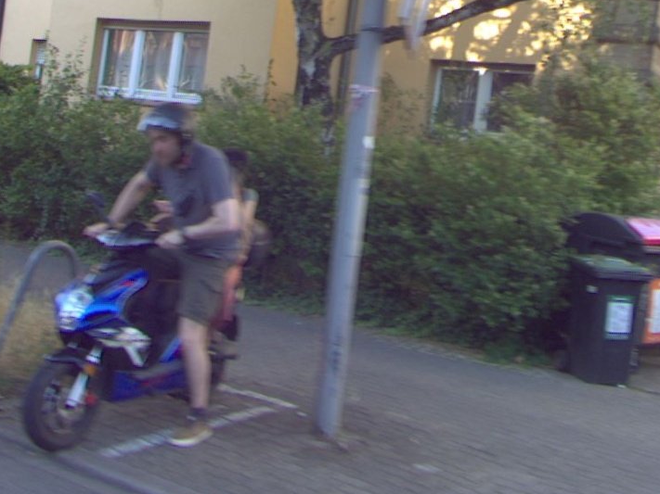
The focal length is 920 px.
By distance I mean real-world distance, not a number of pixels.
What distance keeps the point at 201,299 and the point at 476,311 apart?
420 centimetres

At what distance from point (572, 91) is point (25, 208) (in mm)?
7246

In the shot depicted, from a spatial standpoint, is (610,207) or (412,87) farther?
(412,87)

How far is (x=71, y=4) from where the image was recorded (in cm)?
1582

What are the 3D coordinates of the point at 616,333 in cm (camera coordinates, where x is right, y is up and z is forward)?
(251, -72, 800)

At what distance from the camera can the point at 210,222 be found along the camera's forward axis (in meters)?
5.04

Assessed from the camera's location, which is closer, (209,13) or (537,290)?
(537,290)

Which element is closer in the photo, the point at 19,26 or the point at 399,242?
the point at 399,242

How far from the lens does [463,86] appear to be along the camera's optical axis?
13210mm

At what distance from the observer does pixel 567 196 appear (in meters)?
8.24

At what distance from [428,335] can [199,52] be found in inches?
301

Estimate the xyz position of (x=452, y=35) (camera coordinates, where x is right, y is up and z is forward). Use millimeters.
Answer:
(1921, 3171, 14037)

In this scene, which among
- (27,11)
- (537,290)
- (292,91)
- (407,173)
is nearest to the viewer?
(537,290)

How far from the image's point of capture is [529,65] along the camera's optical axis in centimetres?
1334

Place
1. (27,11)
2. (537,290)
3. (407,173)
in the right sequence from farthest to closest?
(27,11) > (407,173) > (537,290)

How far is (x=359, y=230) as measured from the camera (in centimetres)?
544

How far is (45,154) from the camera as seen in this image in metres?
12.3

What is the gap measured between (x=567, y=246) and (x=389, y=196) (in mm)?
1920

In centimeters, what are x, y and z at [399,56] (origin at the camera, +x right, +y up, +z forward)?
(112, 295, 1450)

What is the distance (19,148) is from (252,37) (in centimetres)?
374

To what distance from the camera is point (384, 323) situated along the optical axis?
9.62 m

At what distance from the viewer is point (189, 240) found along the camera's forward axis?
16.3ft

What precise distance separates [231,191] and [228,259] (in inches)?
18.9
